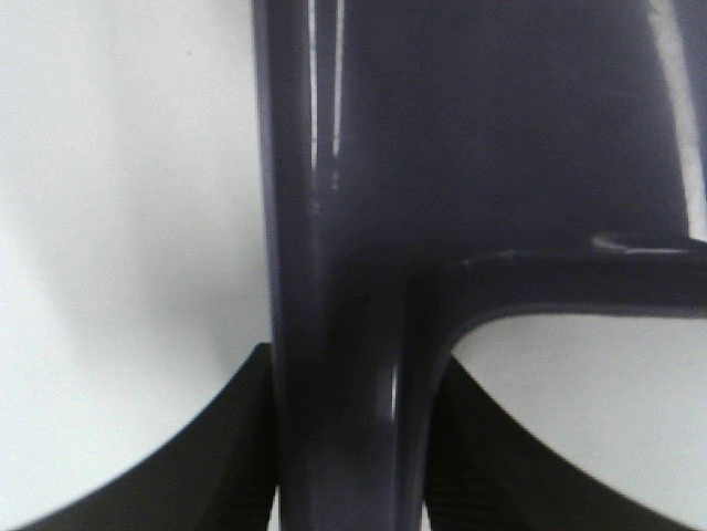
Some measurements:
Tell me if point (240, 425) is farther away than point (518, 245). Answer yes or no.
No
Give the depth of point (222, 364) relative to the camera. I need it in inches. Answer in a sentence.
The distance from the camera to point (222, 364) is 5.4 in.
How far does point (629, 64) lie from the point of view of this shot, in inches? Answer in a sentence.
The depth of point (629, 64) is 3.9 in.
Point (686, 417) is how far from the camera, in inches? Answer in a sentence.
In camera coordinates, point (686, 417) has a depth of 5.1 in.
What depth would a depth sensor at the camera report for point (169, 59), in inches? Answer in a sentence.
The camera sees point (169, 59) at a depth of 4.3 in.
